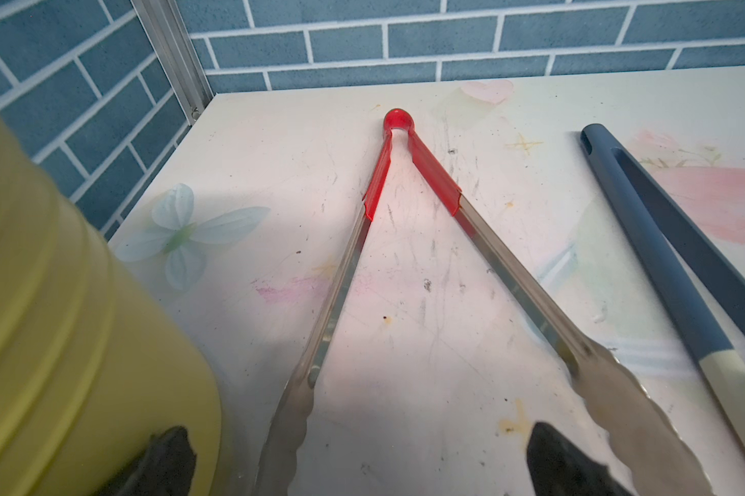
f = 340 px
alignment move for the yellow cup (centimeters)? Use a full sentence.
You point straight at the yellow cup after moving 5.8 centimeters to the left and 4.0 centimeters up.
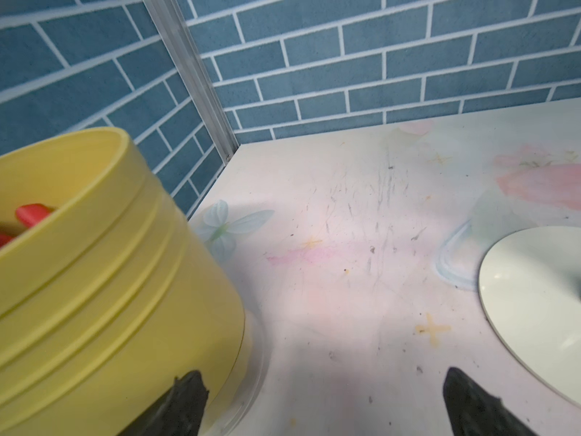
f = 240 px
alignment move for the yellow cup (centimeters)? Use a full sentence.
You point straight at the yellow cup after moving 6.8 centimeters to the left and 3.5 centimeters up.
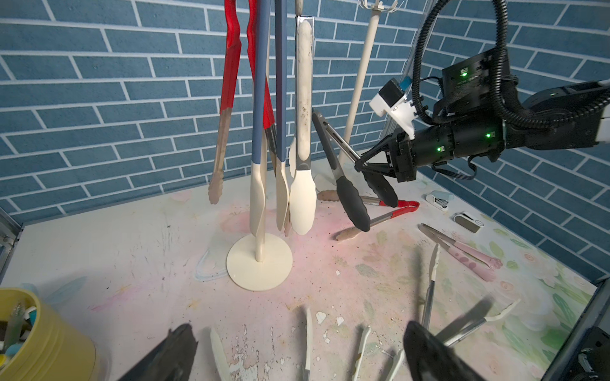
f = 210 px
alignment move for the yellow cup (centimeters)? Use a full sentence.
You point straight at the yellow cup after moving 25.7 centimeters to the left and 14.6 centimeters down.
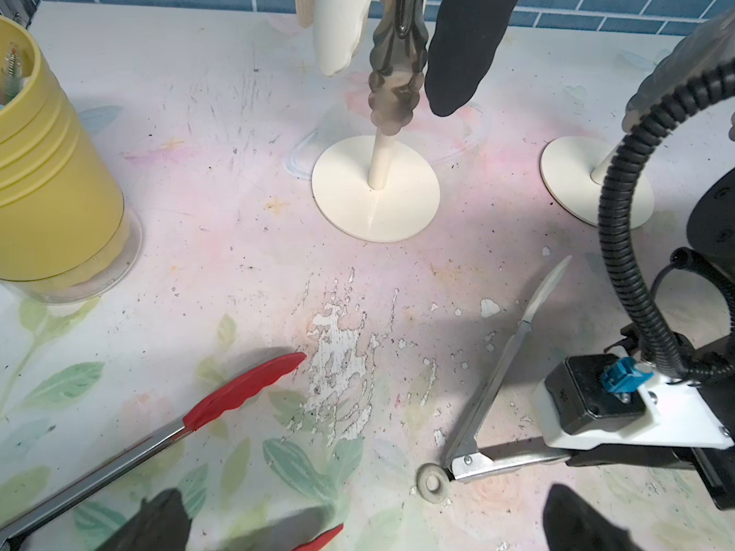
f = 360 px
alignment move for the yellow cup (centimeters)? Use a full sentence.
You point straight at the yellow cup after moving 19.8 centimeters to the left and 4.1 centimeters up.
